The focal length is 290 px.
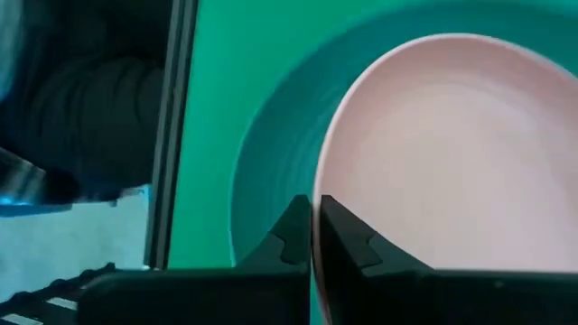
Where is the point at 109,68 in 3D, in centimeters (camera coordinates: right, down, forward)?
(-27.8, -14.9, 45.5)

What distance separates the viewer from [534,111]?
0.143 m

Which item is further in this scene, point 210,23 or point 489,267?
point 210,23

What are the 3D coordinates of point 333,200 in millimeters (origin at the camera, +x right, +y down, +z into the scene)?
(15, 12, 96)

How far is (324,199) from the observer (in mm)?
98

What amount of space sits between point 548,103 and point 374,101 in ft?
0.285

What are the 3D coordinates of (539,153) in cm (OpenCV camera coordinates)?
(12.4, -0.4, 14.2)

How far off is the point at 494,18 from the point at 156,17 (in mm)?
448

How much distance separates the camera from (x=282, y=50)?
228 millimetres

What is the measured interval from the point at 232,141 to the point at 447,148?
0.513ft

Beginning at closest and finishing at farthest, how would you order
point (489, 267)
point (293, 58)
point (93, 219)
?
point (489, 267)
point (293, 58)
point (93, 219)

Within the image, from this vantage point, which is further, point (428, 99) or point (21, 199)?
point (21, 199)

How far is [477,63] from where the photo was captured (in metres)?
0.137

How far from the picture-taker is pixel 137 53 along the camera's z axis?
480mm

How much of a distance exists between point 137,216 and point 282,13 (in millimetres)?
1273

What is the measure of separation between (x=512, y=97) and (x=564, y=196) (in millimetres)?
53

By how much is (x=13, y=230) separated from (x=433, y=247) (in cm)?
195.2

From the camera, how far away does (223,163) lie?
239 millimetres

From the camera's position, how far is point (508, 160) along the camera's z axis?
141 millimetres

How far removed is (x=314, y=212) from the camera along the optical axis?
0.300ft

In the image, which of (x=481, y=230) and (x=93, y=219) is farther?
(x=93, y=219)

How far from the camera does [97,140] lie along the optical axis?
45.0cm

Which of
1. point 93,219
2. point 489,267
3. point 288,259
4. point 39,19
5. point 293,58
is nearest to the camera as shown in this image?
point 288,259
